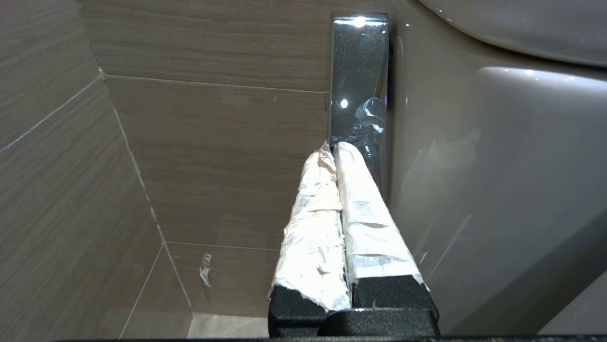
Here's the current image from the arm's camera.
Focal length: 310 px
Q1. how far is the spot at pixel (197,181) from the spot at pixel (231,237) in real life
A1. About 5.4 inches.

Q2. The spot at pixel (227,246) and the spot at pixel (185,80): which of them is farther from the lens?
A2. The spot at pixel (227,246).

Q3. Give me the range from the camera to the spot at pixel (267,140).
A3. About 17.6 inches.

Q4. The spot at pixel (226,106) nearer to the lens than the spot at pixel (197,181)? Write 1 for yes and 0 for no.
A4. 1

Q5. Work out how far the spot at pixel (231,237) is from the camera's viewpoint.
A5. About 22.7 inches.

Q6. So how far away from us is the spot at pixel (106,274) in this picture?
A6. About 17.3 inches.

